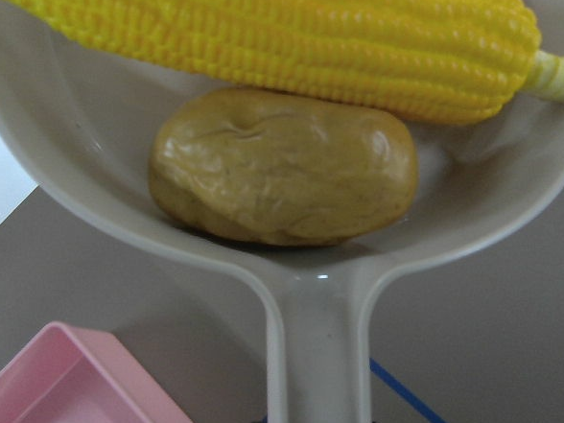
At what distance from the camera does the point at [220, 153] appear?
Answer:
It's roughly 0.128 meters from the lens.
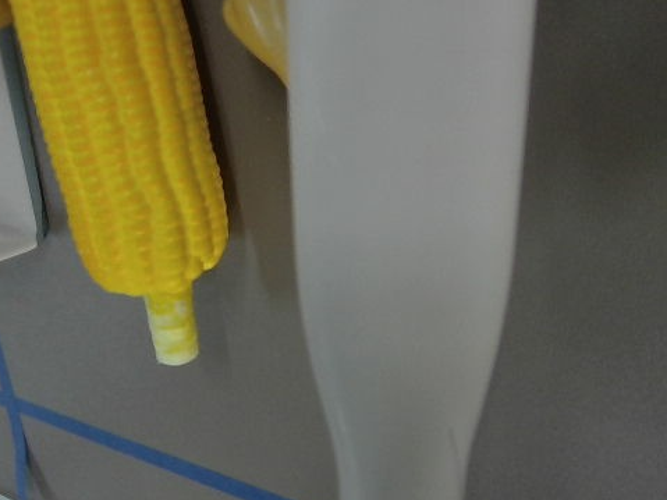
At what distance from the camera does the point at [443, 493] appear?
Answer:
It's roughly 0.121 meters from the lens.
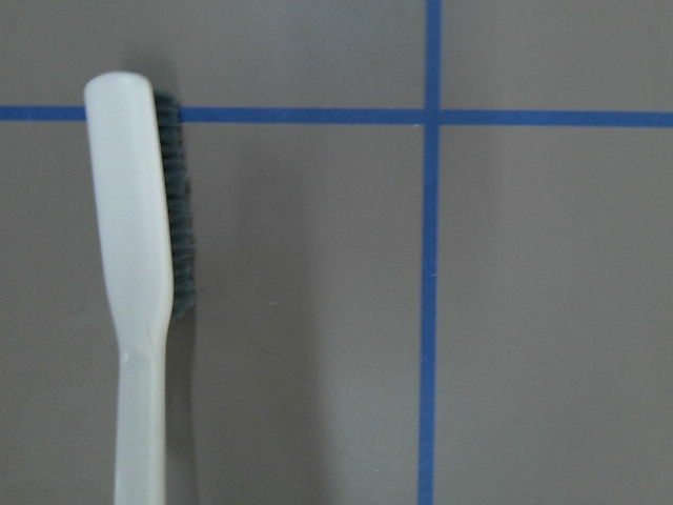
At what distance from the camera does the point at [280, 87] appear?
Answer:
It's roughly 0.316 meters from the lens.
